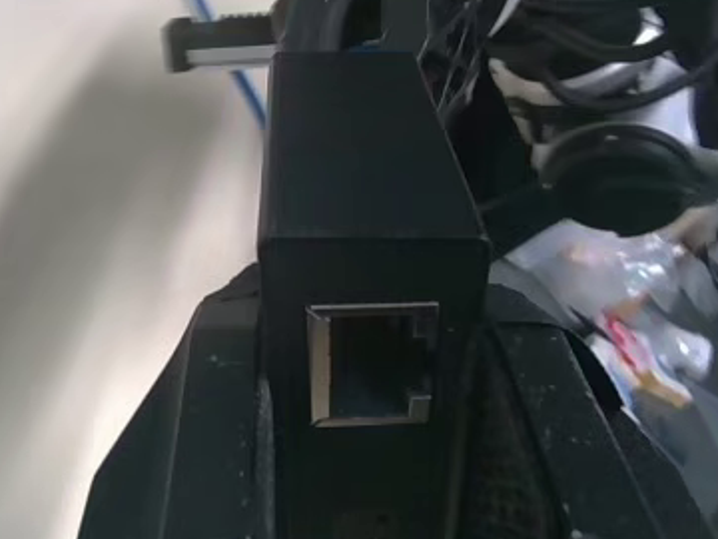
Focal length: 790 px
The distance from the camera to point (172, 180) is 31.5cm.
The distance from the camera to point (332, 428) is 7.9cm.
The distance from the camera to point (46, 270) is 23.9cm.
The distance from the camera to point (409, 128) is 9.1cm.
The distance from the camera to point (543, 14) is 30.6cm.
